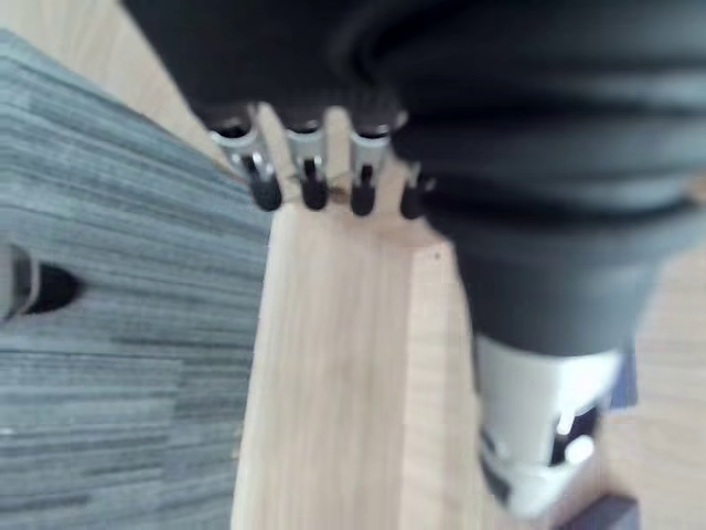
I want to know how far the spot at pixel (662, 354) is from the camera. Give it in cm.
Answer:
Roughly 42.7 cm.
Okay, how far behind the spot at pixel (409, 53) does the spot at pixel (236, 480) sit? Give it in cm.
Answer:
Roughly 51.5 cm.
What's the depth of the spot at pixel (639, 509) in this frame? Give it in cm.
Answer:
Roughly 41.1 cm.
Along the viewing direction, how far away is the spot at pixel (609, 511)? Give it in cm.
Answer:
Roughly 39.3 cm.
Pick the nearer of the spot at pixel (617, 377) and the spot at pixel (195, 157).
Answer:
The spot at pixel (617, 377).
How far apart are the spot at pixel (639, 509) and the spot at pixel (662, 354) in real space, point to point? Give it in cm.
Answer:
Roughly 19.7 cm.
